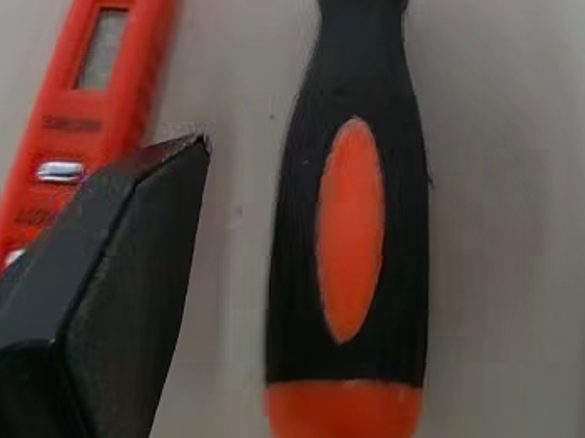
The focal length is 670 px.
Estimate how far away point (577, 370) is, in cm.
10.1
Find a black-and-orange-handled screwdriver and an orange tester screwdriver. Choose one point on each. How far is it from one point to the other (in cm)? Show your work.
Black-and-orange-handled screwdriver: at (348, 280), depth ~ 8.9 cm
Orange tester screwdriver: at (99, 84), depth ~ 10.8 cm
Offset in the image plane ~ 5.0 cm
Depth offset = 10.8 - 8.9 = 1.9 cm
Straight-line distance = sqrt(offset in the image plane**2 + depth offset**2) = sqrt(5.0**2 + 1.9**2) = 5.3 cm
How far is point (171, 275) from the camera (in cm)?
8.6
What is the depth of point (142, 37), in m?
0.111
